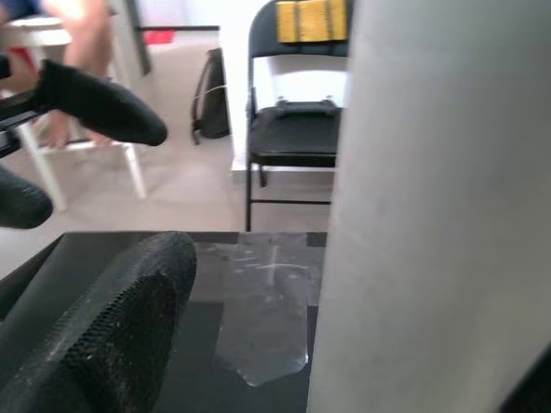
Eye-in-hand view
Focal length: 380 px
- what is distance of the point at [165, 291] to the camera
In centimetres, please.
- 7.6 cm.
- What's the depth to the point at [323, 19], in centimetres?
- 98.3 cm.
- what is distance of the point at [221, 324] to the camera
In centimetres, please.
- 27.1 cm.
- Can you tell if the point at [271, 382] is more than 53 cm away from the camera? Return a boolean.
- False
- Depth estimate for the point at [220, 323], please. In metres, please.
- 0.271 m.
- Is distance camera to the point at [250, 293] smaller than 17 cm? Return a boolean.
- False
